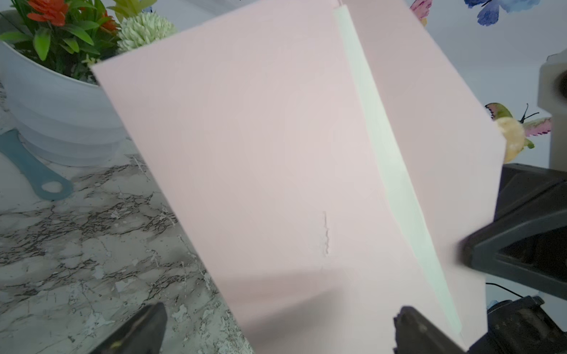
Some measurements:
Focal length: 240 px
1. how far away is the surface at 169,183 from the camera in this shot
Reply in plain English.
0.089 m or so.
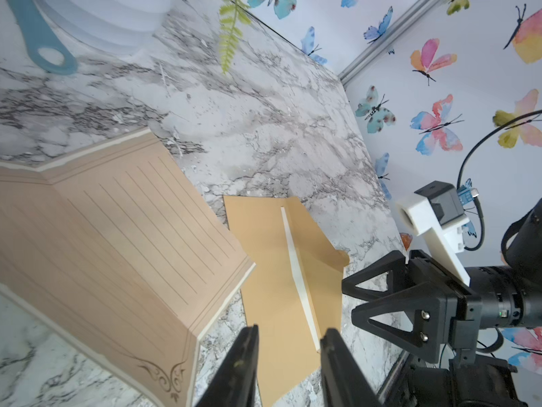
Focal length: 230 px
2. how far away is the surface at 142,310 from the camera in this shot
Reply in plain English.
0.185 m or so.
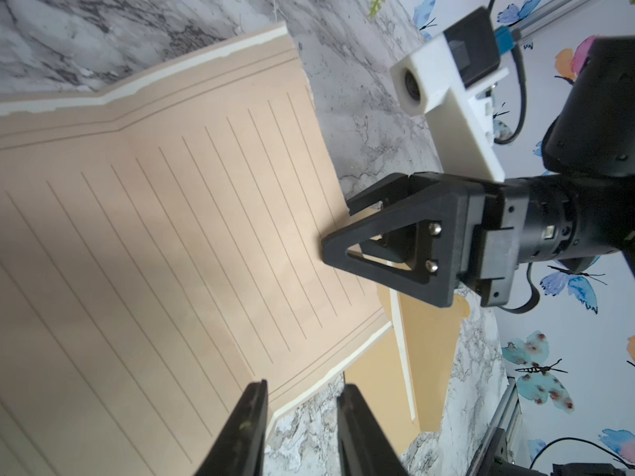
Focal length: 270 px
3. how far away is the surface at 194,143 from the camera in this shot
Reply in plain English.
0.128 m or so.
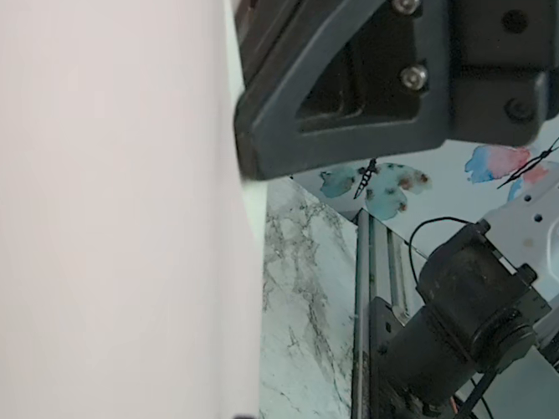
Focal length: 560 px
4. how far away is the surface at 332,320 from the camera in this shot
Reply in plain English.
0.579 m or so.
